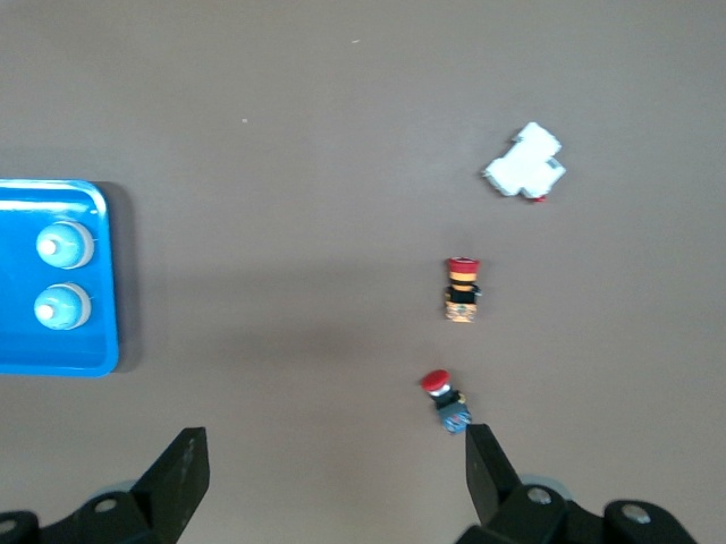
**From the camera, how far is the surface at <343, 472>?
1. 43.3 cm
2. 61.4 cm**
2

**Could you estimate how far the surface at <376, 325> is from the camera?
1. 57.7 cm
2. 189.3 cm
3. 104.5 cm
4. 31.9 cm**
1

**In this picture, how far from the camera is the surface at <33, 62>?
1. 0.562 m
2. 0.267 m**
1

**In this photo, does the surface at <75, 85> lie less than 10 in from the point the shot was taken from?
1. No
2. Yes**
1

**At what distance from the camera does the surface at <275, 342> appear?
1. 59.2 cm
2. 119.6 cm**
1

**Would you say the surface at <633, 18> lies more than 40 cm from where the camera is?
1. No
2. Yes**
2

